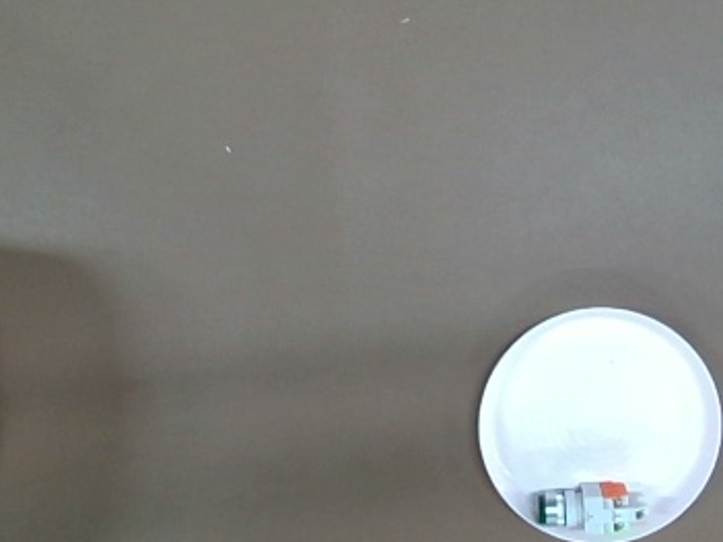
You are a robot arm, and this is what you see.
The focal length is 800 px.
The range from the camera to the tiny white-and-green component at x=592, y=507 is 56.6 cm.
The z-distance from the camera to the spot at x=77, y=132 is 67.0 cm.
As the crow flies, the tiny white-and-green component at x=592, y=507 to the spot at x=664, y=522 is 6.2 cm.
The spot at x=326, y=279 and the spot at x=660, y=497 are 31.3 cm apart.
In this image, the depth of the spot at x=134, y=155 is roughly 66.2 cm.
The actual distance between the spot at x=25, y=1 and the spot at x=134, y=155 is close to 14.4 cm.
